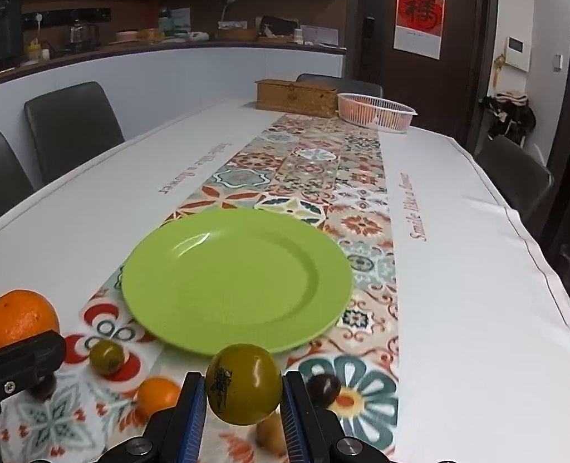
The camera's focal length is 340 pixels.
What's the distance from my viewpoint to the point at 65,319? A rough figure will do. Close to 0.27 metres.
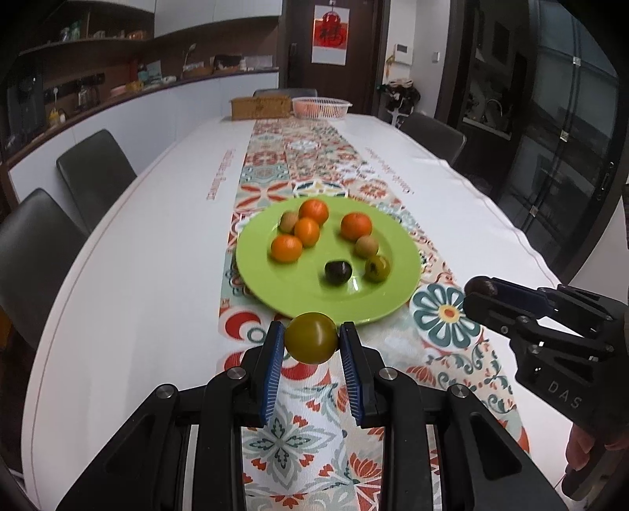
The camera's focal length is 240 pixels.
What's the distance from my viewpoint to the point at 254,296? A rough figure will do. Close to 0.25 metres.
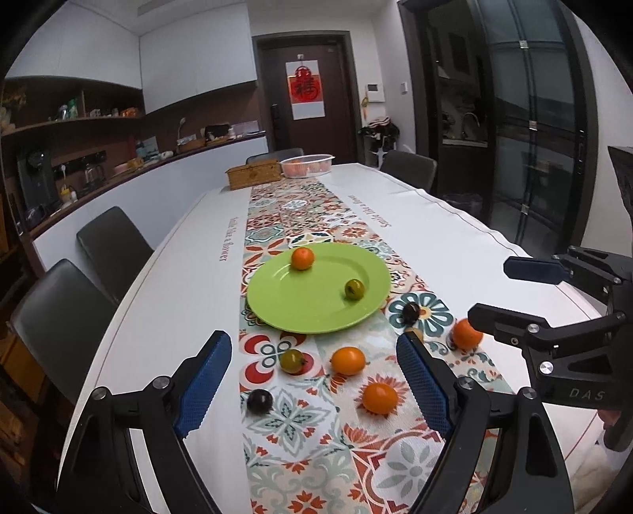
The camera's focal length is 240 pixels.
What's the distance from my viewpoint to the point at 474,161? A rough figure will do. Close to 1.91 metres.
